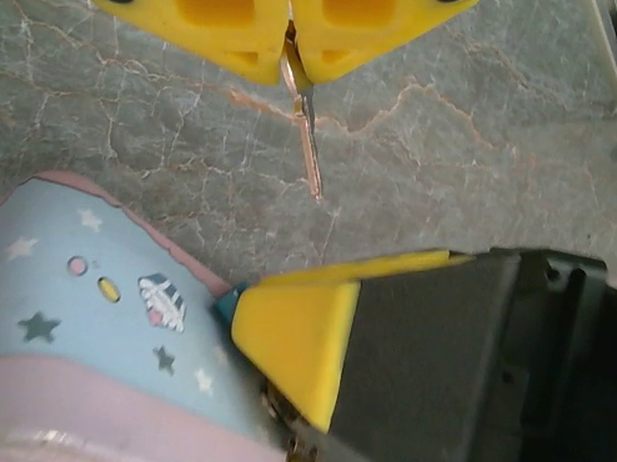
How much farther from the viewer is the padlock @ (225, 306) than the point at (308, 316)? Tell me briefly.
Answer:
2.4 centimetres.
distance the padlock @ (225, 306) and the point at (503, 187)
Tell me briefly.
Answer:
They're about 25.7 centimetres apart.
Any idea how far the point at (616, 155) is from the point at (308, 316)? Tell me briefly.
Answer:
Straight line: 40.4 centimetres.
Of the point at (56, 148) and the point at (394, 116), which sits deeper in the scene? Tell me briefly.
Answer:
I'd go with the point at (394, 116).
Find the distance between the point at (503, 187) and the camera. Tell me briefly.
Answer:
Approximately 33.8 centimetres.
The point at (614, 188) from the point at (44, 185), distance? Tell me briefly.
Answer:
Roughly 46.2 centimetres in a straight line.
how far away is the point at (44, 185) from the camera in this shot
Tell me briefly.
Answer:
About 11.9 centimetres.
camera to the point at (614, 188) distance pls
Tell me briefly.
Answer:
I'd say 43.7 centimetres.
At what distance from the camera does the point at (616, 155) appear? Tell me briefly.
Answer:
41.7 centimetres or so.
